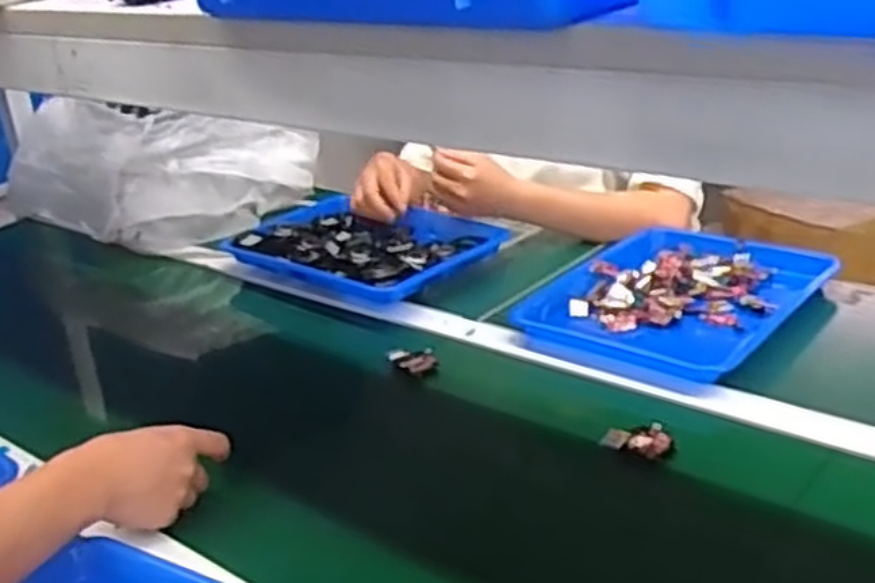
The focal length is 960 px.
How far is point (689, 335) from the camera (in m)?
1.06
